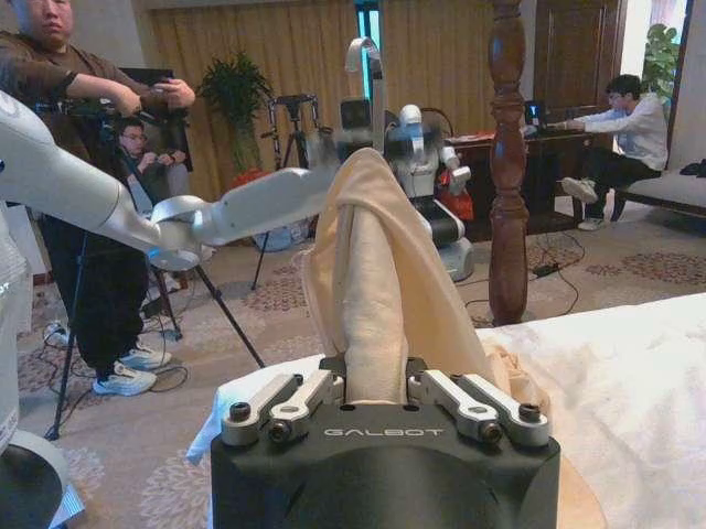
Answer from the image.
**hey which is further back, the point at <96, 280> or the point at <421, 18>**
the point at <421, 18>

**how far is it the point at <655, 336> to the point at <235, 75>
Say it as you would aloud.**
four hundred thirty-five centimetres

**Given the point at <200, 214> and the point at <235, 75>, return the one farther from the camera.**
the point at <235, 75>

